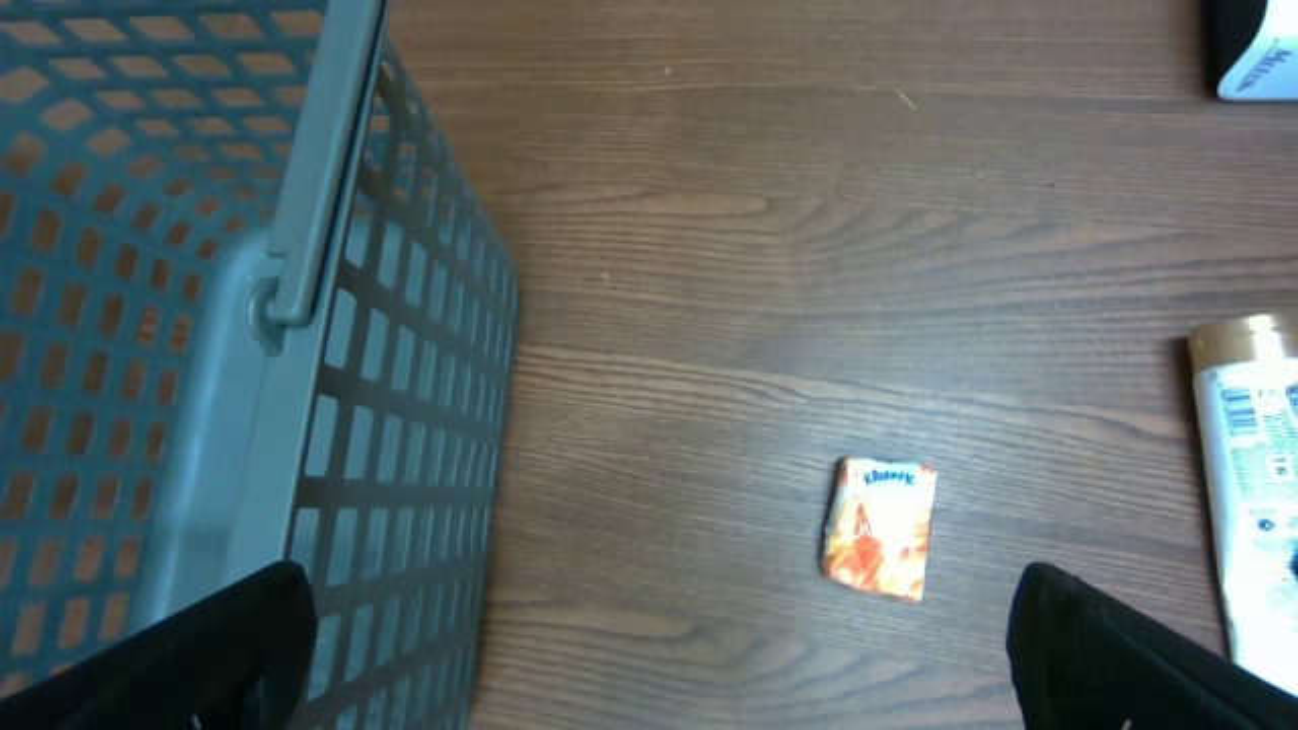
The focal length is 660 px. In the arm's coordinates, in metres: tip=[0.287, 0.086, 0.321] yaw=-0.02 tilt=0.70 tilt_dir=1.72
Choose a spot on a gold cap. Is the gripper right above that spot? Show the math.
Gold cap: at (1254, 337)
Going straight down, the gripper lands at: (721, 544)
Offset right in the image ≈ 0.300 m
Offset up in the image ≈ 0.116 m
Image right, in the arm's axes = (cos(yaw), sin(yaw)) = (cos(-0.02), sin(-0.02)) = (1.000, -0.020)
Image up, in the arm's axes = (-sin(yaw), cos(yaw)) = (0.020, 1.000)
Move = offset right · image right + offset up · image up = 0.300 · (1.000, -0.020) + 0.116 · (0.020, 1.000) = (0.302, 0.110) m
Goal = tip + move = (0.287, 0.086) + (0.302, 0.110) = (0.589, 0.196) m
Length of the move = √(0.302² + 0.110²) = 0.321 m
Lined up (within 0.02 m)? 0.321 ≥ 0.02, so no
